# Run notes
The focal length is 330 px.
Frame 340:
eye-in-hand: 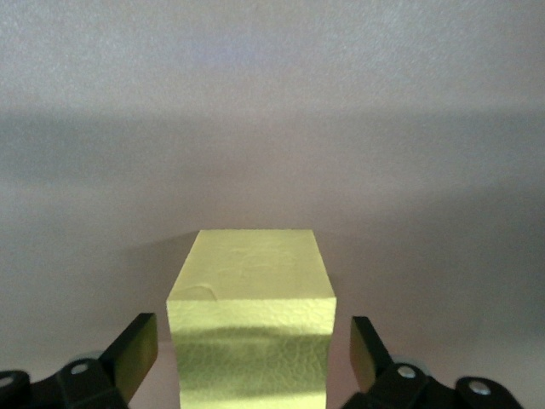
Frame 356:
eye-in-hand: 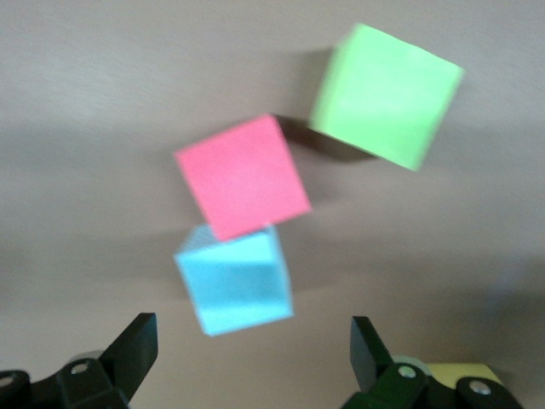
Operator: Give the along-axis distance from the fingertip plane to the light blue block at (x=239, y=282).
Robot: 4.9 cm.
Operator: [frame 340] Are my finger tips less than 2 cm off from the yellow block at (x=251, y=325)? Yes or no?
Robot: No.
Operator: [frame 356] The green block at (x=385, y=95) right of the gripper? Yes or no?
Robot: Yes.
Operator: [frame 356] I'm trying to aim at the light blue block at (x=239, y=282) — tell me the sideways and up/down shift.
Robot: Left: 1.3 cm, up: 1.0 cm.
